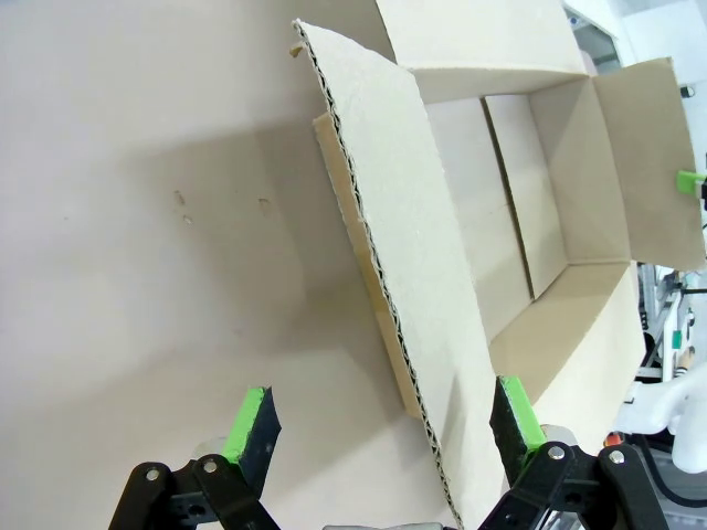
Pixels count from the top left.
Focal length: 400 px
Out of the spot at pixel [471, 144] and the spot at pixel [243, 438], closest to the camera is the spot at pixel [243, 438].
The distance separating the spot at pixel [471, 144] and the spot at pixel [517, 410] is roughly 33.5 centimeters.
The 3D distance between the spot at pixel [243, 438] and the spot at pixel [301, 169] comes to 21.2 centimeters.
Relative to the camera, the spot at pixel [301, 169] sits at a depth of 27.8 centimeters.
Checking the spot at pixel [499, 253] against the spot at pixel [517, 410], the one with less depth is the spot at pixel [517, 410].
